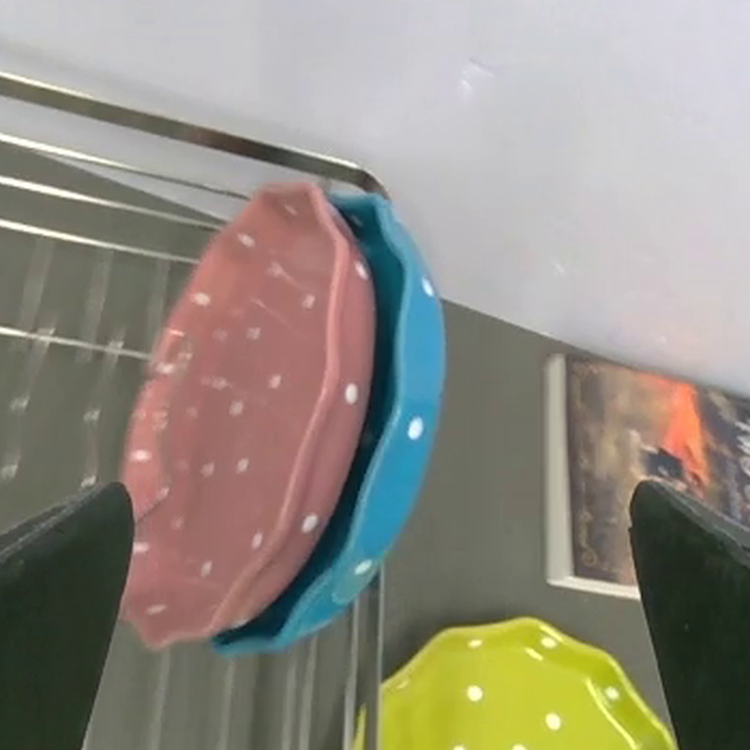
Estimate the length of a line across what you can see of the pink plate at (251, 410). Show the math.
Physical size ~ 17.6 cm
Edge pixels: (174, 641), (322, 196)
Apparent size = sqrt((322 - 174)**2 + (641 - 196)**2) = 469 px
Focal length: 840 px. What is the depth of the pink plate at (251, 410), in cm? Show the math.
Distance = focal length * physical size / apparent size = 840 * 17.6 / 469 = 31.5 cm
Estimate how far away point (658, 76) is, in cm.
37.3
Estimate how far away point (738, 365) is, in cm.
55.4
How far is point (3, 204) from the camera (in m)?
0.459
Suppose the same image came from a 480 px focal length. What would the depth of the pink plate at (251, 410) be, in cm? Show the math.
Distance = focal length * physical size / apparent size = 480 * 17.6 / 469 = 18.0 cm
